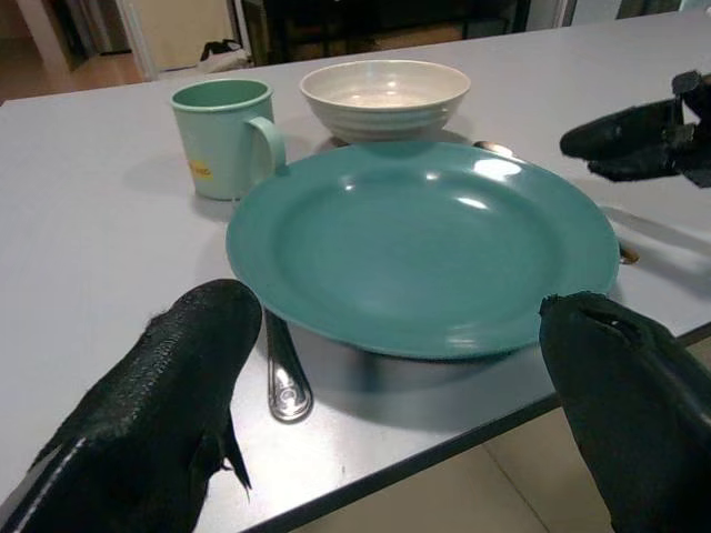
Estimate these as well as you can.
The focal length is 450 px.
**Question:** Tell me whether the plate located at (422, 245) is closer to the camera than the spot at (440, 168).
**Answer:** Yes.

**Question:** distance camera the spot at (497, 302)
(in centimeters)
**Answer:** Approximately 26 centimeters.

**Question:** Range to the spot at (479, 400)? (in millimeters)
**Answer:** Approximately 222 millimeters.

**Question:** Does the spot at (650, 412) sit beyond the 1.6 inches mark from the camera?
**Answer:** Yes.

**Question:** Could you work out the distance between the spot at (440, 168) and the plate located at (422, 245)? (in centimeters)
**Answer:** Approximately 9 centimeters.

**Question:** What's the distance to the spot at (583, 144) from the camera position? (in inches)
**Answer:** Approximately 12 inches.

